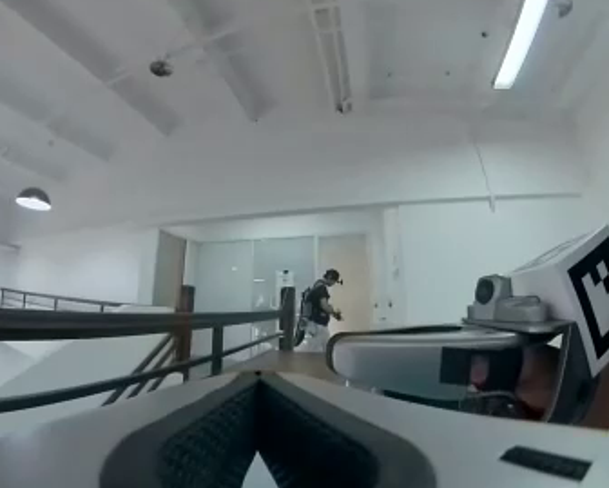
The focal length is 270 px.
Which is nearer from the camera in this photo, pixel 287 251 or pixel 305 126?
pixel 305 126

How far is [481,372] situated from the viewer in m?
0.13

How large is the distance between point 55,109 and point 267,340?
13.803 ft

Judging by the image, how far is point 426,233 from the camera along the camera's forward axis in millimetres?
2835

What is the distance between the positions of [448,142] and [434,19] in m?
1.30

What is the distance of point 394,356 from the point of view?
141mm

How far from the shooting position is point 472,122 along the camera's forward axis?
2865 mm

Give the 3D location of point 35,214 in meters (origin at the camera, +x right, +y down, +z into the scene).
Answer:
(-5.640, -0.598, 4.112)

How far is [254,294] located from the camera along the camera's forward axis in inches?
193.45

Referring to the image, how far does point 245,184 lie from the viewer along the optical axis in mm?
3276

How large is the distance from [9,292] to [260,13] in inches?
281.30

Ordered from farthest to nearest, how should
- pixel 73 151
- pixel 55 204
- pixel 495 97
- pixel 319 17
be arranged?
pixel 55 204
pixel 73 151
pixel 495 97
pixel 319 17

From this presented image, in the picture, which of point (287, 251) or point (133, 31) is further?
point (287, 251)

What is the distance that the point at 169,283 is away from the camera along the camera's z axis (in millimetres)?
4212

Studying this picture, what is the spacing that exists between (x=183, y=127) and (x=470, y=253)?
13.307ft

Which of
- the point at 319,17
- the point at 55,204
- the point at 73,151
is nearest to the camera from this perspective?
the point at 319,17

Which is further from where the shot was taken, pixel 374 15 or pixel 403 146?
pixel 403 146

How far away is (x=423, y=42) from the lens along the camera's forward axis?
230.2 cm

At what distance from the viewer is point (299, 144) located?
323.0cm

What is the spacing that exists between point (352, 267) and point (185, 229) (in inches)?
116.79

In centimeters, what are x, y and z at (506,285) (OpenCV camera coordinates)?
(13.8, 2.8, 17.1)

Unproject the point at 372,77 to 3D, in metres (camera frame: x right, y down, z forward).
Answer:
(0.814, -1.853, 2.811)

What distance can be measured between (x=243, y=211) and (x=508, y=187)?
9.784 feet
